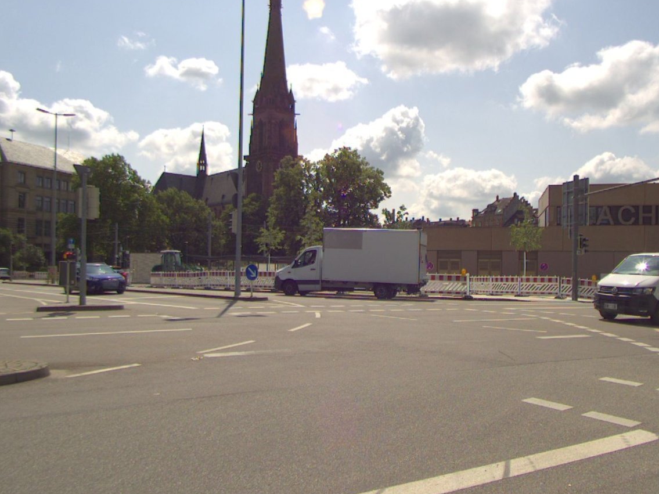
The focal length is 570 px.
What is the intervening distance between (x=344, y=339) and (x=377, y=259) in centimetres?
1514

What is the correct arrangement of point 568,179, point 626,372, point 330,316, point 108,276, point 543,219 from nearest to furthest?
1. point 626,372
2. point 330,316
3. point 108,276
4. point 568,179
5. point 543,219

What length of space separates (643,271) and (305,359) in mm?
12044

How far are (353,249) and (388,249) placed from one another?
1589 millimetres

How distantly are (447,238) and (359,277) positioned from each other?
19773mm

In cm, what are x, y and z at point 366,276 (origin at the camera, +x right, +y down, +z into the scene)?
(163, 122, 2515)

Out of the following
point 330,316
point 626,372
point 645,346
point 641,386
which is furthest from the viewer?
point 330,316

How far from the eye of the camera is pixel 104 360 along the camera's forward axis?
784 centimetres

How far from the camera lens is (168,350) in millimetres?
8728

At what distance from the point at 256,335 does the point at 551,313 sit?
966 cm

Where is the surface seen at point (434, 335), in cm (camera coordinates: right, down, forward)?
(203, 164, 1094)

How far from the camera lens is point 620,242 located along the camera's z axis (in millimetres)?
40097

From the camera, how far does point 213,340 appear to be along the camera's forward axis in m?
9.66

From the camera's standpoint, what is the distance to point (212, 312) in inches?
560

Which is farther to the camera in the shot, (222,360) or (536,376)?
(222,360)

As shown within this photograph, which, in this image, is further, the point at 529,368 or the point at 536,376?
the point at 529,368

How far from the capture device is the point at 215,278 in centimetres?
3554

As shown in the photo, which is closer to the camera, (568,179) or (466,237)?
(568,179)

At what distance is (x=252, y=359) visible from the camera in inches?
318

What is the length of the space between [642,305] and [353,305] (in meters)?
8.02

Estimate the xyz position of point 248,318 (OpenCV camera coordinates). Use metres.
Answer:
(-1.80, 1.54, 12.74)

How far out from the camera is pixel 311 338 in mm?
10145

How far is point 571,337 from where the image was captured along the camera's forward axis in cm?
1112
